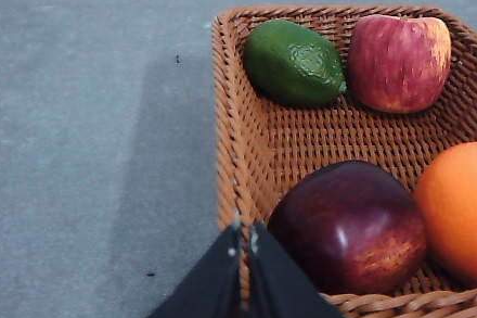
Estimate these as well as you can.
Q1. Distance between the green fruit seen at (293, 61) and the dark red apple seen at (350, 225) please
A1. around 0.172 m

Q2. Between the green fruit and the dark red apple, which is further from where the shot was taken?
A2. the green fruit

Q3. How long is the green fruit?
A3. around 0.082 m

